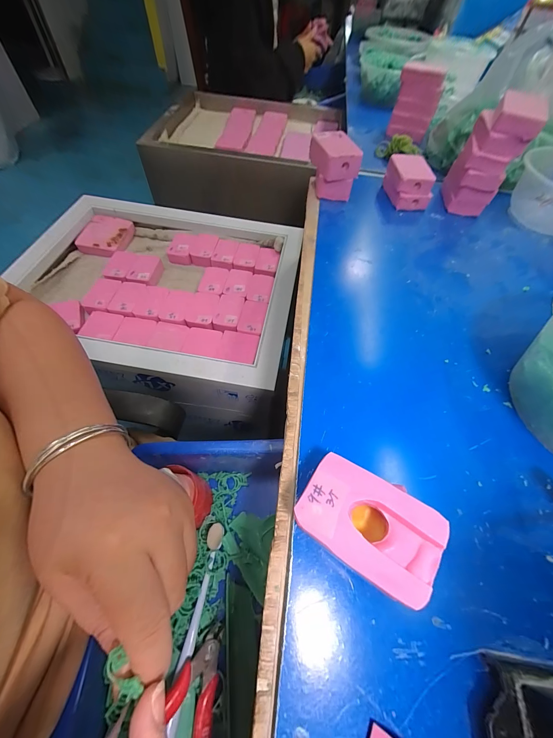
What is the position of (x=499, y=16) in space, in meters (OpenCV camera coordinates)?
(0.549, -0.865, 0.671)

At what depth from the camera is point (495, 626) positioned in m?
0.154

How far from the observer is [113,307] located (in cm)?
47.6

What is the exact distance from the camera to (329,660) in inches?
5.63

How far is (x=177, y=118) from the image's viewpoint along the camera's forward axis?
75.9 centimetres

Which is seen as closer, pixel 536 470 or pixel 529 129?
pixel 536 470

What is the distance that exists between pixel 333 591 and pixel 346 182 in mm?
428

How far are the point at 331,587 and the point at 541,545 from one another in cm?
14.1

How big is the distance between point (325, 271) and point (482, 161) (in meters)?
0.234

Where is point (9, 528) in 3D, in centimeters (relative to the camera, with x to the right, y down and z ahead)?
(-15.0, 9.0, 15.4)

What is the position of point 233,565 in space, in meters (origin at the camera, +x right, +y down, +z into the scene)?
(-0.044, 0.198, 0.275)

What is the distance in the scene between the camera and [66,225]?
1.840 feet

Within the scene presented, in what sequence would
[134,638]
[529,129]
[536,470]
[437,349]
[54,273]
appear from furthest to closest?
[54,273] > [529,129] > [437,349] > [536,470] > [134,638]

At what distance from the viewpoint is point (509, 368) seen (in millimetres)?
248

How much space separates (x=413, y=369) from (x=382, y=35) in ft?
3.299

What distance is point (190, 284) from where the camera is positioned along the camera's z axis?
54.9cm

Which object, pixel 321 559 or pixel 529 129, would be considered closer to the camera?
pixel 321 559

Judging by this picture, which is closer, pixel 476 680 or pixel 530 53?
pixel 476 680

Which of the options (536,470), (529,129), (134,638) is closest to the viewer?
(134,638)

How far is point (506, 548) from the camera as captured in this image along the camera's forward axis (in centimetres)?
17.5

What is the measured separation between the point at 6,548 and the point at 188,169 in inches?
31.49

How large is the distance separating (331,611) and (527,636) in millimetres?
110

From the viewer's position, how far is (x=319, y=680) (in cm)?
13.9
